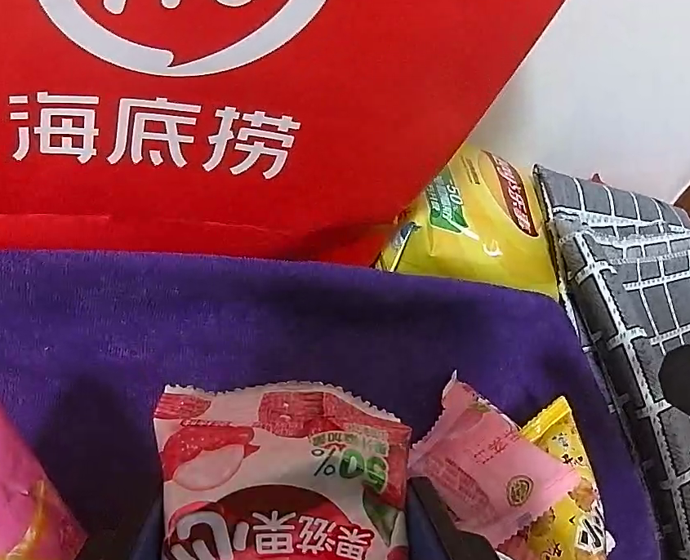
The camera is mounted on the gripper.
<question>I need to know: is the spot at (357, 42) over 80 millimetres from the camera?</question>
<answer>Yes.</answer>
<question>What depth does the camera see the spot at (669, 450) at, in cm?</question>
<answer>21.9</answer>
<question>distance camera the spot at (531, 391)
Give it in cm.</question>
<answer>25.6</answer>
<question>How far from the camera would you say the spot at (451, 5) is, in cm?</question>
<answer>13.4</answer>
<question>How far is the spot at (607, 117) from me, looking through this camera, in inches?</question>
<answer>14.6</answer>
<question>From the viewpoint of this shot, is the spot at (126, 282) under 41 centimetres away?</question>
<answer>Yes.</answer>
